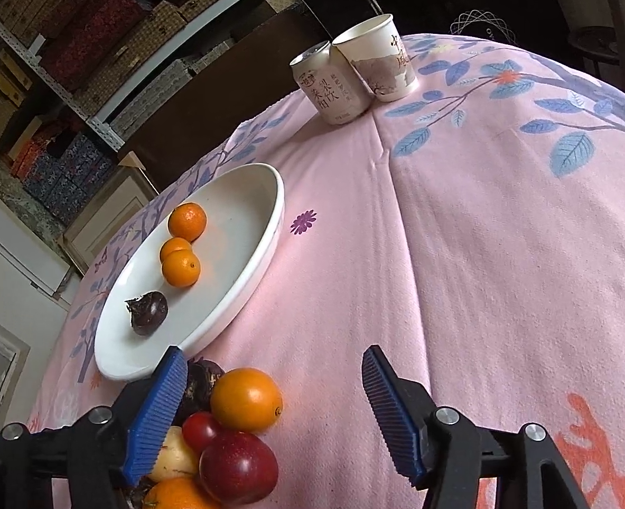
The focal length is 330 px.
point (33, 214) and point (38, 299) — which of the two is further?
point (33, 214)

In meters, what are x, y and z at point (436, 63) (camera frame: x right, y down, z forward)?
(0.148, -0.218, 0.308)

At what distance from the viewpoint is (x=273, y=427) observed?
159 mm

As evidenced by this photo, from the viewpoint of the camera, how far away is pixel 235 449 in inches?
4.89

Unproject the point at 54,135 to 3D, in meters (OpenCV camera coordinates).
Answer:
(-1.265, -0.625, 1.168)

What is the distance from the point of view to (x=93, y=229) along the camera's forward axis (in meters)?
1.221

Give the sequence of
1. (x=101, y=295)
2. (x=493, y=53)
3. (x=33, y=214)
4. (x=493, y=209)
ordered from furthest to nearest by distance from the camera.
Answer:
1. (x=33, y=214)
2. (x=101, y=295)
3. (x=493, y=53)
4. (x=493, y=209)

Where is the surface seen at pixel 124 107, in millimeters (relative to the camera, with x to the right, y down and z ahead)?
(-735, -607, 1059)

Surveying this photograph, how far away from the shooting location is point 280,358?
19.0cm

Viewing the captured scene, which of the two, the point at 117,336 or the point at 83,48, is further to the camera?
the point at 83,48

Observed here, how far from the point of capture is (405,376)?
0.455ft

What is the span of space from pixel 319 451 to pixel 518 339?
10.5 cm

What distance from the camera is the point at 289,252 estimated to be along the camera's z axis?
253 millimetres

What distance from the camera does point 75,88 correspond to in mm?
864

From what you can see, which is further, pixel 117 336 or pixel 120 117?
pixel 120 117

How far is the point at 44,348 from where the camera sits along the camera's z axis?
1018 mm

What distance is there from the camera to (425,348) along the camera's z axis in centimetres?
14.4

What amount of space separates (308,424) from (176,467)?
0.083m

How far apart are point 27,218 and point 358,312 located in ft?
5.698

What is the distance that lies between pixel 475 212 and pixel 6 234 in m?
1.717

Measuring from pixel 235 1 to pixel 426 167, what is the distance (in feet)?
3.513

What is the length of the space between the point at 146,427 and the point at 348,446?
9.6 centimetres

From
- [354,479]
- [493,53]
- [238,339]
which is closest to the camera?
[354,479]
